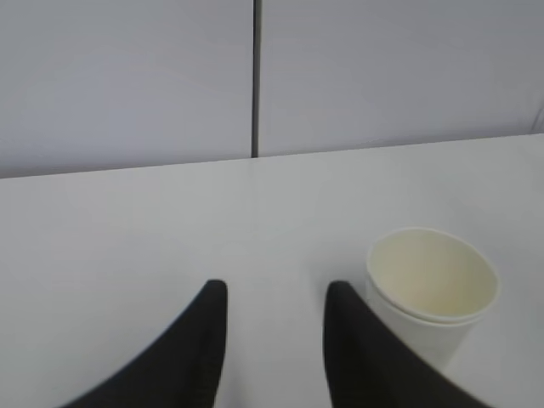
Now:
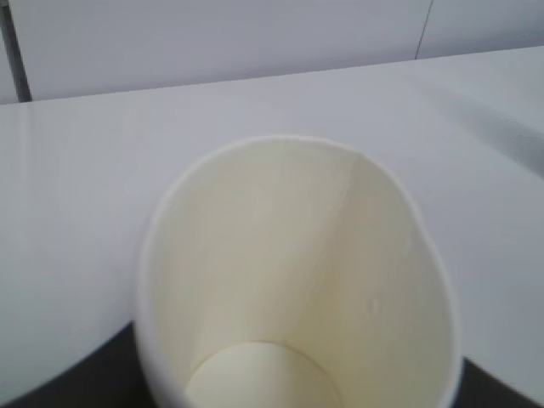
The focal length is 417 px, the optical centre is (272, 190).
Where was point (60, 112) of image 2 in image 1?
[273, 166]
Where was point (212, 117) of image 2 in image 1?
[361, 175]
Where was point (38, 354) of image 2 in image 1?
[280, 292]
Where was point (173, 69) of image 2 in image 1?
[338, 139]
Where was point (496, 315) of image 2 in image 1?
[518, 323]
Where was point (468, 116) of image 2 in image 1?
out of view
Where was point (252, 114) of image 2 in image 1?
[387, 175]
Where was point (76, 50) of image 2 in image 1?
[284, 129]
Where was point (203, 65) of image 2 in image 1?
[357, 136]
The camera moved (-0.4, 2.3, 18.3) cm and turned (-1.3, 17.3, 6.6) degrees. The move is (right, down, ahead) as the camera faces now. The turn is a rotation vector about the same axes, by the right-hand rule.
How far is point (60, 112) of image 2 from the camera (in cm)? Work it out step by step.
In image 1: (273, 166)
Lens distortion: small
With the camera's turn undone = (273, 166) rotated by (1.3, -17.3, -6.6) degrees = (140, 163)
Parallax in x = 140 − 60 = 80 px
Pixels from centre = 140 − 272 = -132 px
Depth = (focal length × move right − pixels from centre × move ahead) / parallax = (417 × (-0.4) − (-132) × 18.3) / 80 = (-166.8 − (-2415.6)) / 80 = 2248.8 / 80 = 28.1 cm
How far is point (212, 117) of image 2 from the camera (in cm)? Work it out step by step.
In image 1: (361, 175)
Lens distortion: small
With the camera's turn undone = (361, 175) rotated by (1.3, -17.3, -6.6) degrees = (231, 163)
Parallax in y = 163 − 117 = 46 px
Pixels from centre = 163 − 190 = -27 px
Depth = (focal length × move down − pixels from centre × move ahead) / parallax = (417 × 2.3 − (-27) × 18.3) / 46 = (959.1 − (-494.1)) / 46 = 1453.2 / 46 = 31.6 cm
